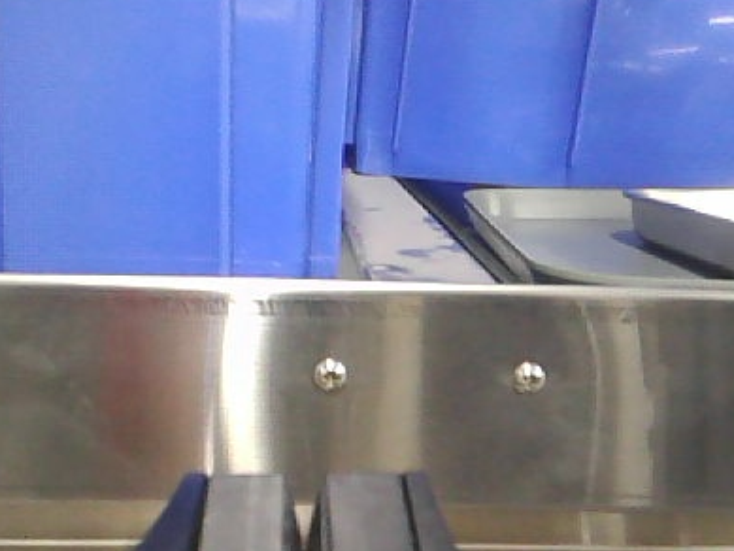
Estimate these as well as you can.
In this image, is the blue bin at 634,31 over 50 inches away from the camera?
no
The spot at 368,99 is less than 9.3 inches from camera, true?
no
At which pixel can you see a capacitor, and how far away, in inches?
This image doesn't seem to have a capacitor in it.
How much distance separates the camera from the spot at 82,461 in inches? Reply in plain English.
Estimated at 10.0 inches.
